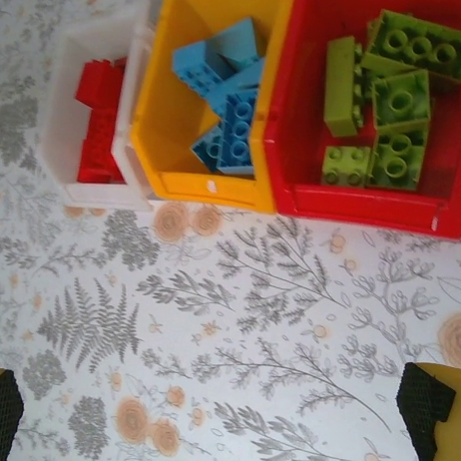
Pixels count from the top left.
Verify: width of the blue lego at pixel [198, 66] > 9 cm? Answer yes or no. -> no
Check the length of the lime green lego at pixel [344, 76]. A rough figure will do. -> 7 cm
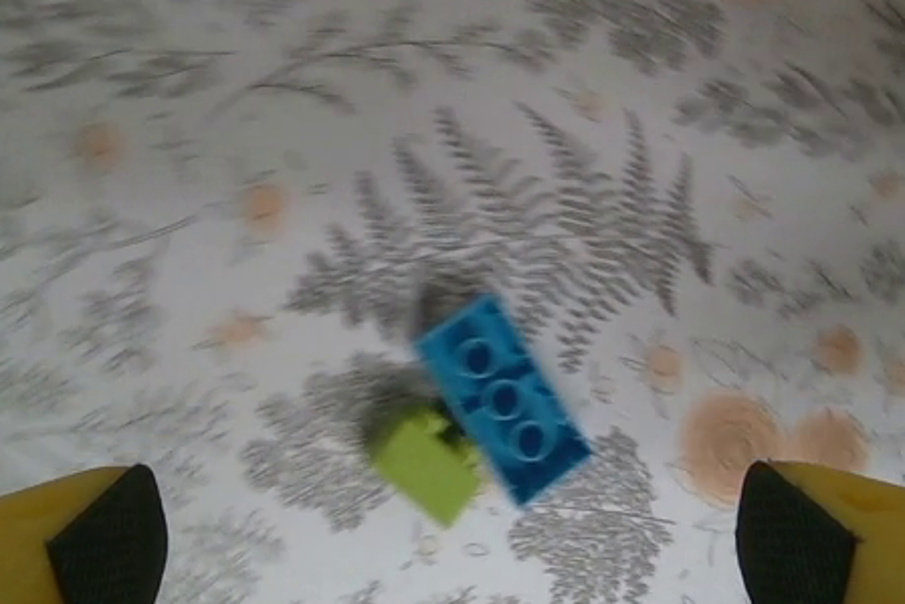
Verify: width of the blue studded plastic brick at pixel [501, 403] > 6 cm? Answer yes or no. -> no
Check the length of the blue studded plastic brick at pixel [501, 403]. A rough figure will do. -> 6 cm
